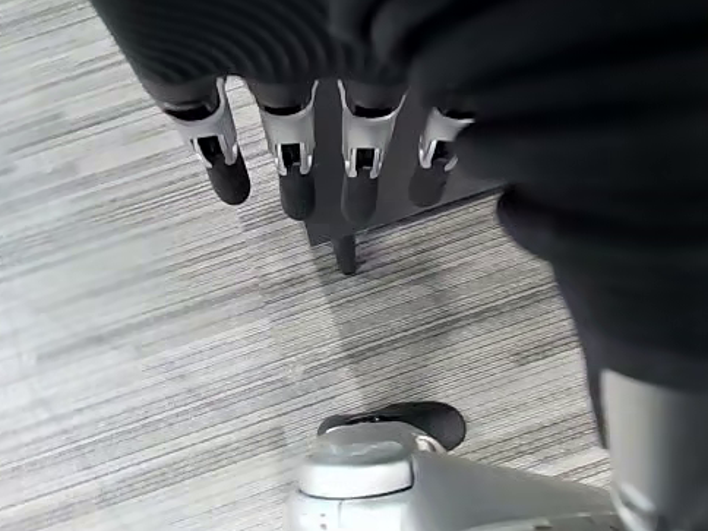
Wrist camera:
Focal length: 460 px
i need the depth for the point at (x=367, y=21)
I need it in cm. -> 6.3 cm
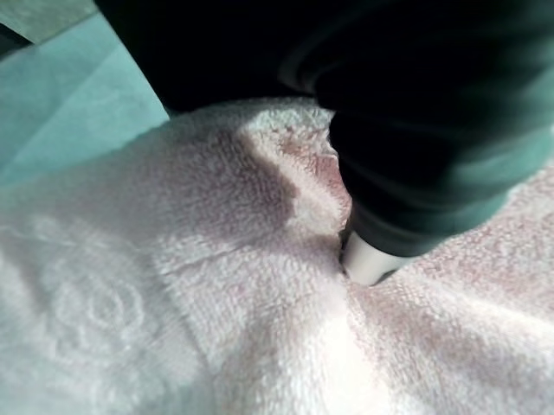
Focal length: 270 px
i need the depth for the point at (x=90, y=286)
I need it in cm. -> 12.3 cm
